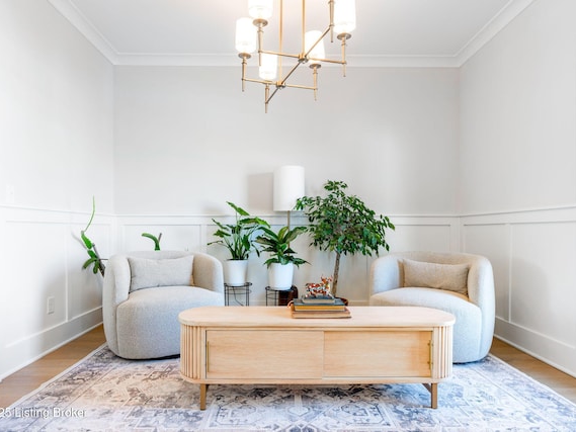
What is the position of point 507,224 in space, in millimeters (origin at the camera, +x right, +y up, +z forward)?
(1863, -69, 3326)

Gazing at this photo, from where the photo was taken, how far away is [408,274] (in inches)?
131

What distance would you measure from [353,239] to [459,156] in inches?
63.4

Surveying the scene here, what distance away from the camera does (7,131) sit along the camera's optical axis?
2.63 meters

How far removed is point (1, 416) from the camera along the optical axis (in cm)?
200

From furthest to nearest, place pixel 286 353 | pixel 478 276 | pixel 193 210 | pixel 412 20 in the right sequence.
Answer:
1. pixel 193 210
2. pixel 412 20
3. pixel 478 276
4. pixel 286 353

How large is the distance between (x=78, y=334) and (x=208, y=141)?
87.9 inches

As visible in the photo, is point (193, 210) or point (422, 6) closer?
point (422, 6)

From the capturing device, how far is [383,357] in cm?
205

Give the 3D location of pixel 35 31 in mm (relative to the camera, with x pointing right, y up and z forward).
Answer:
(-1852, 1355, 2972)

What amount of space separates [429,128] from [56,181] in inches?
143

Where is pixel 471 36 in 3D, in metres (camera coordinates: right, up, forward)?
(1.77, 1.73, 3.80)

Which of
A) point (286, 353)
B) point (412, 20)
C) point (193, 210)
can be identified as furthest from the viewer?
point (193, 210)

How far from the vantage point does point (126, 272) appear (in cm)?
300

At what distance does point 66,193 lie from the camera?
3365mm

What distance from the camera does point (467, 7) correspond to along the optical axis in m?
3.28

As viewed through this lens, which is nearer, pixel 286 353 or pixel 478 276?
pixel 286 353

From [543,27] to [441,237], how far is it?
216cm

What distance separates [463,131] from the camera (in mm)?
4232

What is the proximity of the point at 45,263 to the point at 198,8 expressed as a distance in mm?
2365

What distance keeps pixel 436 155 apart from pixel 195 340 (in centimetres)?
336

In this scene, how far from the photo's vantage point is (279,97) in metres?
4.33

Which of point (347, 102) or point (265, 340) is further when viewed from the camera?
point (347, 102)
